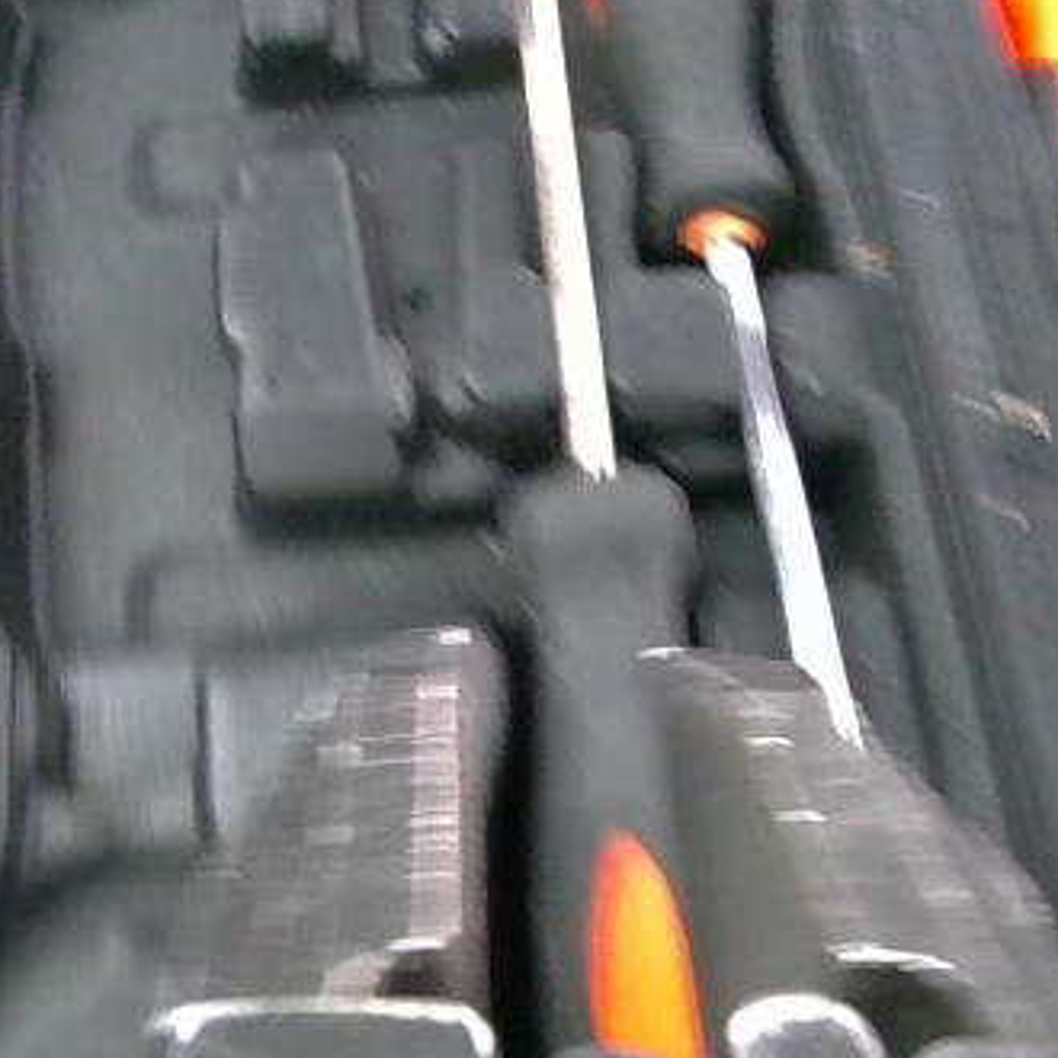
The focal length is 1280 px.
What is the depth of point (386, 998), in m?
0.054
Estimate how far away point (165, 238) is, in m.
0.185
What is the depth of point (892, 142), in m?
0.164
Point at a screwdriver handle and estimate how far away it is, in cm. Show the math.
Location: (713, 133)
Edge pixels: (612, 73), (757, 47)
Apparent span = √((757 - 612)² + (73 - 47)²) = 147 px
True span ≈ 2.0 cm
Distance = focal length × true span / apparent span = 1280 × 2.0 / 147 = 17.4 cm
